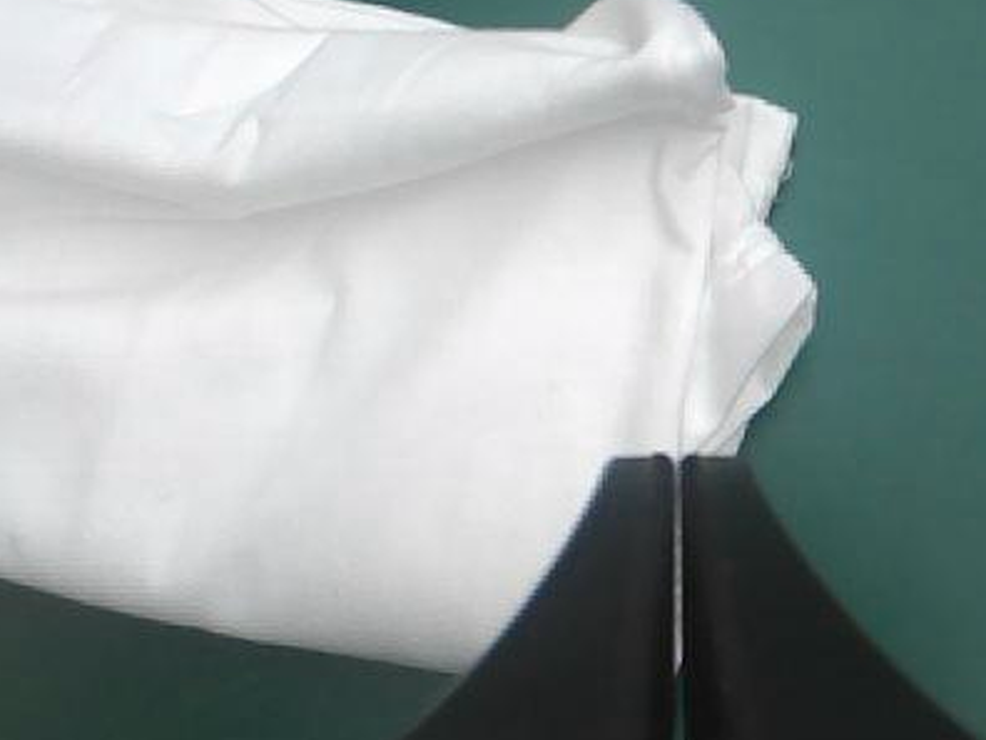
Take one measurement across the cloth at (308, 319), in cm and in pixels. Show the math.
Actual size: about 15.4 cm
Edges: (265, 638), (352, 3)
Size in the image = sqrt((352 - 265)^2 + (638 - 3)^2) = 641 px
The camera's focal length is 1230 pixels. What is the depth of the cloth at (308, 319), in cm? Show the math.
Depth = focal length * actual size / size in the image = 1230 * 15.4 / 641 = 29.6 cm
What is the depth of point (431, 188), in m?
0.293
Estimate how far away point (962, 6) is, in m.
0.315
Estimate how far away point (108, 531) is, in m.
0.272
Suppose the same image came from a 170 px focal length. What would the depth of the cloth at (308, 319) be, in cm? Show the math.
Depth = focal length * actual size / size in the image = 170 * 15.4 / 641 = 4.1 cm
